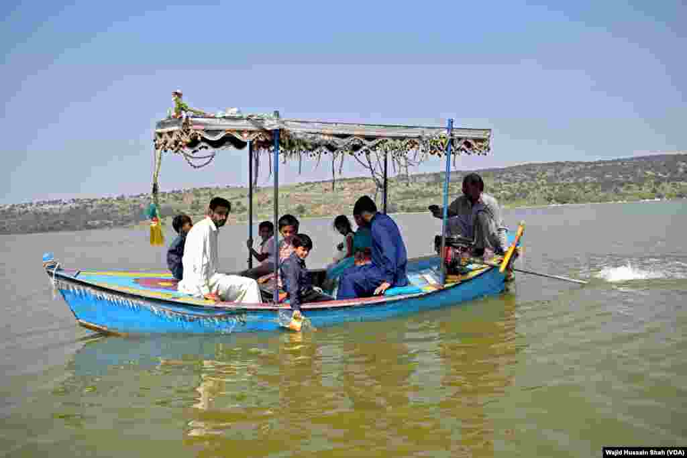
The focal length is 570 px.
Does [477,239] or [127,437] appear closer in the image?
[127,437]

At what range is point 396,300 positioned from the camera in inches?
324

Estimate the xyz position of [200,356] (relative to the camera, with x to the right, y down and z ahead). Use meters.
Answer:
(-1.81, 1.61, 7.21)

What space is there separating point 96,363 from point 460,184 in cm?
4411

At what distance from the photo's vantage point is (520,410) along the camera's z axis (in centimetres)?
511

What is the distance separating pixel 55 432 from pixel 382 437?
298 centimetres

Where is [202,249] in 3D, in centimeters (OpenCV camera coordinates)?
(-183, 26, 744)

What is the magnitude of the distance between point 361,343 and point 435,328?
1.23 metres

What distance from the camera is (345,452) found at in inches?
177

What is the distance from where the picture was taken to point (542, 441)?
4.52m

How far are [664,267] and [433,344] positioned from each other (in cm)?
831

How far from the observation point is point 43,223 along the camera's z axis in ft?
164

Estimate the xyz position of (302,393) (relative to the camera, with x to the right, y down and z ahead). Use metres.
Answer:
(-0.41, 1.68, 5.80)

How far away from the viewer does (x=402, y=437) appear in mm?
4684

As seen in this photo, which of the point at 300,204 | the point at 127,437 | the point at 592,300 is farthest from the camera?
the point at 300,204

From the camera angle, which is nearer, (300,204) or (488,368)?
(488,368)

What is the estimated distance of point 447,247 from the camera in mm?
9336

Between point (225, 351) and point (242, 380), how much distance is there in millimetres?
1151

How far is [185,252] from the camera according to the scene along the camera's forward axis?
7594 mm

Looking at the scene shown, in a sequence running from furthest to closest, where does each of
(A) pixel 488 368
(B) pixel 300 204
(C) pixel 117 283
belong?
1. (B) pixel 300 204
2. (C) pixel 117 283
3. (A) pixel 488 368

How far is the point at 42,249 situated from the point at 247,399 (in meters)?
27.1

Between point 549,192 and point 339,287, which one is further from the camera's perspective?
point 549,192

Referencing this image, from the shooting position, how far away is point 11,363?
7637mm
